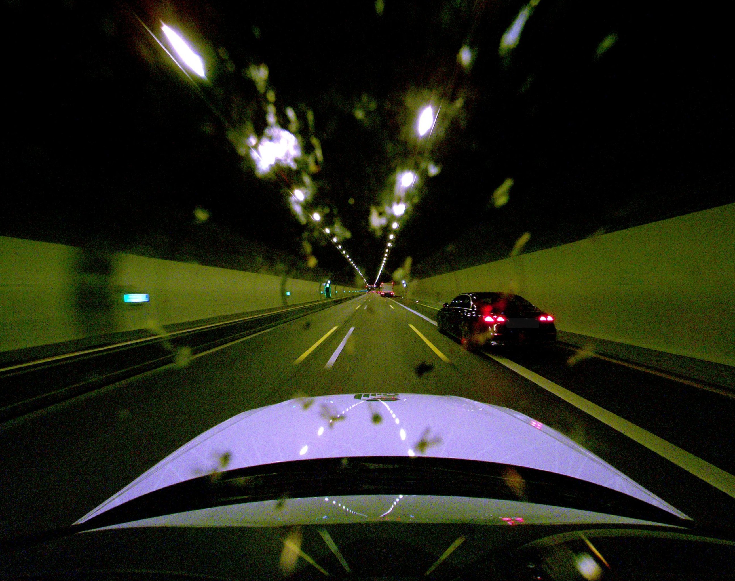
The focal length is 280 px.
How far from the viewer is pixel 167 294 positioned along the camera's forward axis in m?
13.2

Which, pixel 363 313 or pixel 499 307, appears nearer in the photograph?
pixel 499 307

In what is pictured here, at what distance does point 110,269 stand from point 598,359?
51.3 ft

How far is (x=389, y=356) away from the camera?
6288 mm

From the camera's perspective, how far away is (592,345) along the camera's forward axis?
7.22 m

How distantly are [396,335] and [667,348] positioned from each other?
663cm

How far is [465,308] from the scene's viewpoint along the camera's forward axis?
290 inches

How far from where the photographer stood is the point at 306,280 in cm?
3935

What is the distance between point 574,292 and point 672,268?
10.3 ft

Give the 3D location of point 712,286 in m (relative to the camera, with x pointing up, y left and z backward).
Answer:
(0.04, -6.82, -5.52)

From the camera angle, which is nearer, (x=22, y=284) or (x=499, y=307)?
(x=499, y=307)

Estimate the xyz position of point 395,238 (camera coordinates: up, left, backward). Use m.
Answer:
(5.27, -2.43, -28.97)

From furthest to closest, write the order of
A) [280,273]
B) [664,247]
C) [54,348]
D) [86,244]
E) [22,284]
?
[280,273] → [86,244] → [22,284] → [54,348] → [664,247]

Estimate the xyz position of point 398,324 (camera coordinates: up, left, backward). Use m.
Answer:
(-1.58, -1.16, -12.42)

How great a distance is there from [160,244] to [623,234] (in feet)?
55.4

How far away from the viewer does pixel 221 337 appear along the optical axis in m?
8.29

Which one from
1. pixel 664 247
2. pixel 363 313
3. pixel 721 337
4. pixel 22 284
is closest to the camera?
pixel 721 337

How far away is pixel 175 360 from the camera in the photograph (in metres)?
6.00

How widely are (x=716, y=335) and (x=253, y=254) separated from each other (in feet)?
72.9

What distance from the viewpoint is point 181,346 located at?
6621 millimetres

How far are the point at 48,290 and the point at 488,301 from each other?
42.0 ft

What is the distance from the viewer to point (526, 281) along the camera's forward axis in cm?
1233

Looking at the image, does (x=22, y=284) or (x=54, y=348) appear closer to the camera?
(x=54, y=348)
